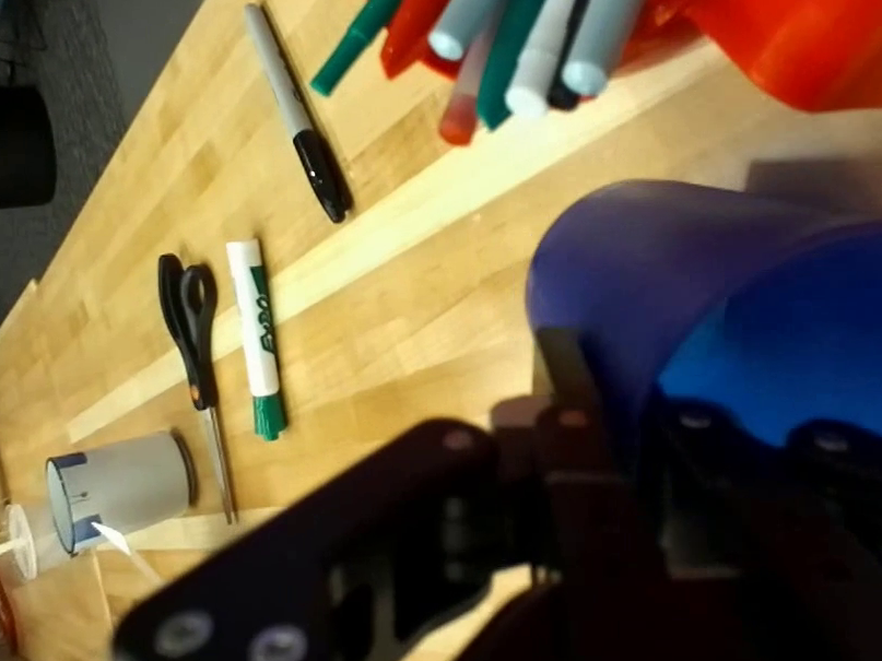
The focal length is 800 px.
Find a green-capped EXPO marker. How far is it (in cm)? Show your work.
Position in the image: (255, 329)
Endpoints: (243, 240), (273, 439)
Size in pixels = √((273 - 243)² + (439 - 240)²) = 201 px
Physical size ≈ 11.7 cm
Depth = focal length · physical size / size in pixels = 800 · 11.7 / 201 = 46.6 cm
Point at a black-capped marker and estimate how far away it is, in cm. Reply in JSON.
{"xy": [297, 117], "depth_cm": 39.9}
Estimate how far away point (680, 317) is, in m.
0.133
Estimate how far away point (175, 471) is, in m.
0.618
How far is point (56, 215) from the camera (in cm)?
399.4
